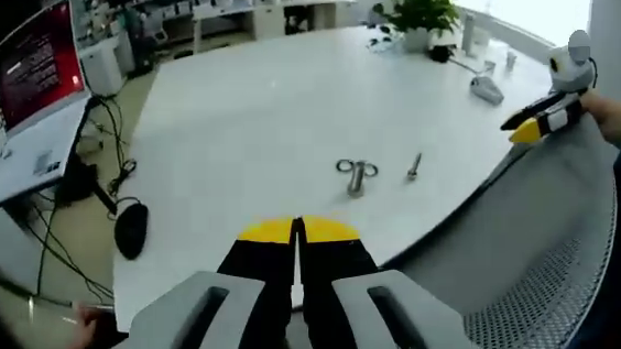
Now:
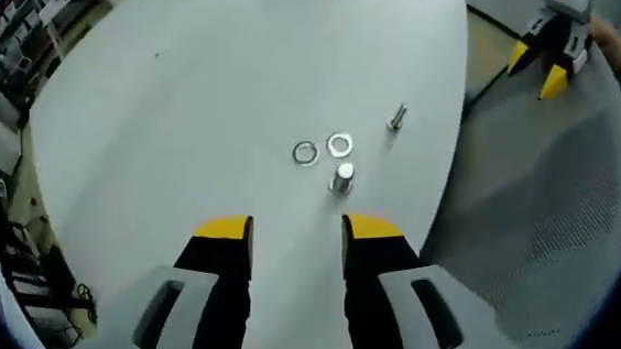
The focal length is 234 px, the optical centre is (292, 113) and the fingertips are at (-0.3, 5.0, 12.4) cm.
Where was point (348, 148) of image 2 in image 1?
[375, 172]
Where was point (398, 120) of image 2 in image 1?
[415, 167]
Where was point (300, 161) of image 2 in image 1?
[340, 169]
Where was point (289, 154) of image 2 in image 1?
[333, 163]
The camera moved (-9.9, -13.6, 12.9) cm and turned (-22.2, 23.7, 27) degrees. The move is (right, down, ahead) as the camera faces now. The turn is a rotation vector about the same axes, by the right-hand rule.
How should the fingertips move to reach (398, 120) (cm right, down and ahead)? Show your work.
In image 1: (415, 167)
Lens distortion: too large to triangulate
Estimated depth ≈ 28.7 cm
Right of the camera ≈ 14.0 cm
Down from the camera ≈ 1.0 cm
Offset = (right, down, depth) - fingertips = (14.0, 1.0, 28.7) - (-0.3, 5.0, 12.4) = (14.3, -4.0, 16.3) cm
Would the fingertips close on that exact spot? no
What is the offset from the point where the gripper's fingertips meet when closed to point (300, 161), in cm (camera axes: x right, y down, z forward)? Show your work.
In image 1: (340, 169)
Lens distortion: small
With the camera's turn undone = (340, 169) rotated by (22.2, -23.7, -27) degrees = (243, 74)
Shift in y = 74 - 161 = -87 px
Pixels from centre = 74 - 113 = -39 px
Depth = (focal length · move down - pixels from centre · move ahead) / shift = (234 · (-13.6) - (-39) · 12.9) / (-87) = (-3182.4 - (-503.1)) / (-87) = -2679.3 / (-87) = 30.8 cm
Right of the camera = (x - centre x) · depth / focal length = (300 - 292) · 30.8 / 234 = 1.1 cm
Down from the camera = (y - centre y) · depth / focal length = (161 - 113) · 30.8 / 234 = 6.3 cm
Offset = (right, down, depth) - fingertips = (1.1, 6.3, 30.8) - (-0.3, 5.0, 12.4) = (1.4, 1.3, 18.4) cm
Would the fingertips close on that exact spot? no
